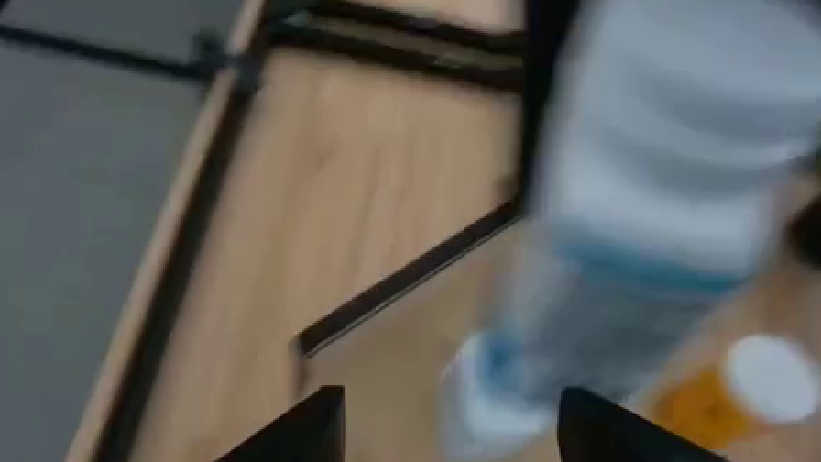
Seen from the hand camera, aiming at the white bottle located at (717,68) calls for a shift up.
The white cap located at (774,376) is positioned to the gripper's right.
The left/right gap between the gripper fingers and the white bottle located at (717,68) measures 3.5 cm to the right.
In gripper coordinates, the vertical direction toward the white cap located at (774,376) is down.
